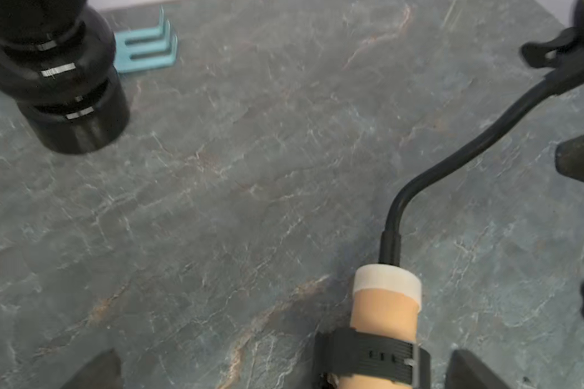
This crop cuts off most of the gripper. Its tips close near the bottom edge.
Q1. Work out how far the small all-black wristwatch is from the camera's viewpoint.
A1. Around 21.4 cm.

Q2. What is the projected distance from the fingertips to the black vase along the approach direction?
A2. Approximately 21.9 cm.

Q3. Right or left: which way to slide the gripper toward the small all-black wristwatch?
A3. Should be right.

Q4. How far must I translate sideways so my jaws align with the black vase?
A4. 17.9 cm left, more or less.

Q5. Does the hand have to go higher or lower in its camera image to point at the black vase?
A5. Needs to go up.

